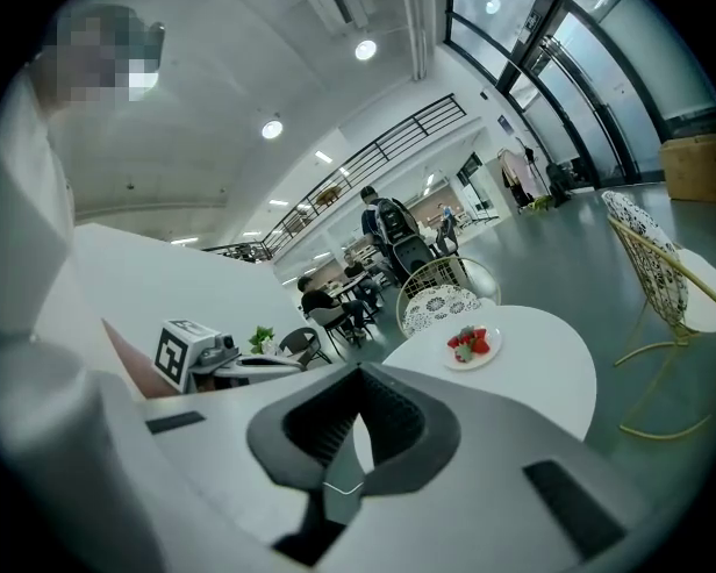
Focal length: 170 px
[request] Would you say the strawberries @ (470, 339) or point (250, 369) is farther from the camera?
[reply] The strawberries @ (470, 339).
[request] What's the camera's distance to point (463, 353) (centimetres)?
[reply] 24.7 centimetres.
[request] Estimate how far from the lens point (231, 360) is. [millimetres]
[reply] 202 millimetres.
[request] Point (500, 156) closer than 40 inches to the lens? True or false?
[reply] False.
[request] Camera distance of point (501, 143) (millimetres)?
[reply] 2413 millimetres.
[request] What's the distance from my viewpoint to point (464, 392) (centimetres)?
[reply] 6.3 centimetres.
